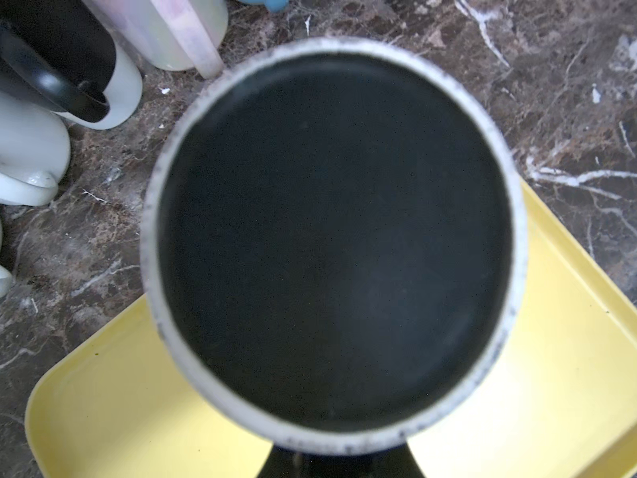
The distance from the camera to point x=108, y=120 is 240 mm.
For point x=554, y=281 versus point x=113, y=171, closer to the camera is point x=554, y=281.
Straight-line distance, point x=554, y=281 to point x=591, y=187: 73 mm.
distance from point x=413, y=440 to point x=579, y=405 is roughly 112 mm
The depth of point x=591, y=187 is 183 mm.
The camera sees point x=526, y=83 at a depth of 200 mm.
The estimated depth of point x=413, y=440 from the camera is 177 mm.
